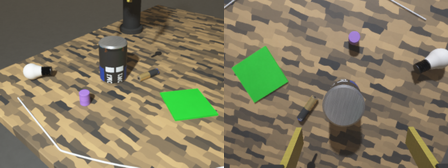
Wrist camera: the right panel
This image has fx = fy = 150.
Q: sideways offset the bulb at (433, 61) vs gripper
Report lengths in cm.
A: Right by 17.9cm.
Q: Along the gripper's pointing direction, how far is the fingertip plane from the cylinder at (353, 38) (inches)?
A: ~8.0in.
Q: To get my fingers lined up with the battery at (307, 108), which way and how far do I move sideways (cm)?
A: Left by 9.5cm.
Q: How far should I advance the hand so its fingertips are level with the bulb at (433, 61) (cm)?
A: ~17.9cm.
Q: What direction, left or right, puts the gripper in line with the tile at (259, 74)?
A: Left.
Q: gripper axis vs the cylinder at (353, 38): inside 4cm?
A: Nope.
